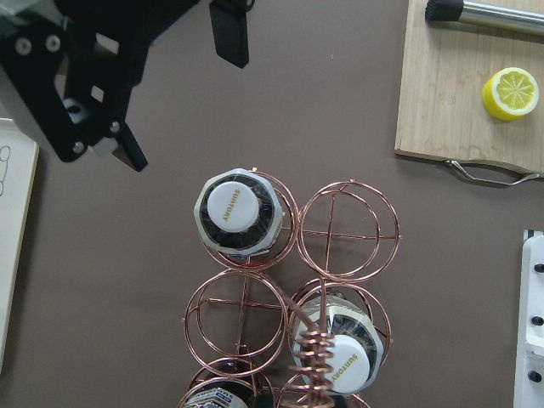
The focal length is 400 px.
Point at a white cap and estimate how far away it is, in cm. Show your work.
Position in the image: (233, 204)
Opposite edges: (215, 188), (251, 225)
Apparent size = √((251 − 215)² + (225 − 188)²) = 52 px
Actual size ≈ 3.4 cm
Distance from the camera = focal length × actual size ÷ apparent size = 400 × 3.4 ÷ 52 = 26.2 cm
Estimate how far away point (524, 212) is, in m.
0.47
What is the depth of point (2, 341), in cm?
42.2
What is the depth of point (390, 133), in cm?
47.9
